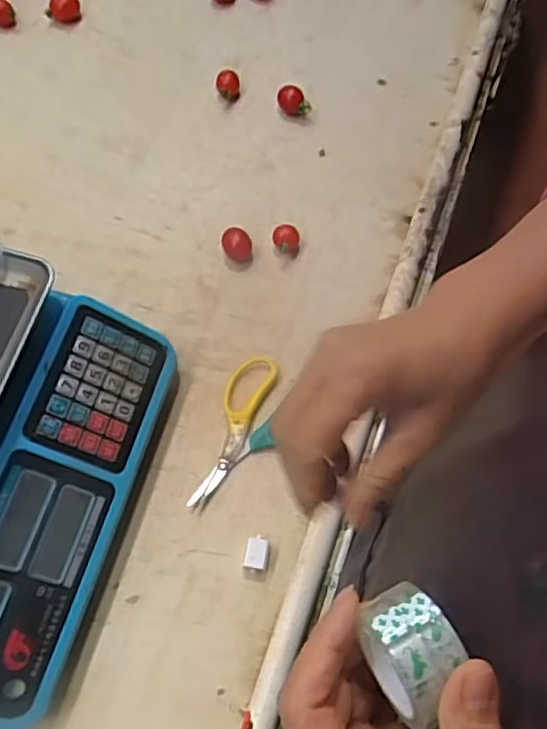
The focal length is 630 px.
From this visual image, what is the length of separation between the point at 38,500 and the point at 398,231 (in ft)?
1.450

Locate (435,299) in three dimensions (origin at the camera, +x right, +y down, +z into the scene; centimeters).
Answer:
(8.3, -3.3, 32.3)

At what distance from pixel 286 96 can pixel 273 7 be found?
0.164 meters

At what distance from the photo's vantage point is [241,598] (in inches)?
21.06

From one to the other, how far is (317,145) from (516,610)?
594 millimetres

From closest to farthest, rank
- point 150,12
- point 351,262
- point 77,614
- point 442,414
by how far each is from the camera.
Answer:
point 442,414 < point 77,614 < point 351,262 < point 150,12

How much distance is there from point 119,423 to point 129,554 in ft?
0.378

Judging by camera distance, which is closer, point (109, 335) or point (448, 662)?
point (448, 662)

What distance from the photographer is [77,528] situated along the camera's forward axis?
1.657ft

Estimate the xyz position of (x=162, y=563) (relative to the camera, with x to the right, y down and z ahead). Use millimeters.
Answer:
(-95, 172, 544)

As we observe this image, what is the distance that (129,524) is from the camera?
0.554m

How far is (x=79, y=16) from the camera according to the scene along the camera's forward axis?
79.6 cm

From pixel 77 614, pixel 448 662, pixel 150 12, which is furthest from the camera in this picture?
pixel 150 12

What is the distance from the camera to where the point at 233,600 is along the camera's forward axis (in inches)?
21.05

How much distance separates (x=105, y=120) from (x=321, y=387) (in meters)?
0.559

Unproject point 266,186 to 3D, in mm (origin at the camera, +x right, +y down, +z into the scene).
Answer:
(-7, -194, 704)

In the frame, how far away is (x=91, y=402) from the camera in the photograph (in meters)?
0.530

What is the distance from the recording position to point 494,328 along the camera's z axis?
305mm

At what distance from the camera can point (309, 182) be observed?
27.48 inches

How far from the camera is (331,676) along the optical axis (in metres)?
0.226

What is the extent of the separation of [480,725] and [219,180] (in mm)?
610

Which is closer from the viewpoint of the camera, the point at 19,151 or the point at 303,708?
the point at 303,708

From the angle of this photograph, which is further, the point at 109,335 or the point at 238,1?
the point at 238,1
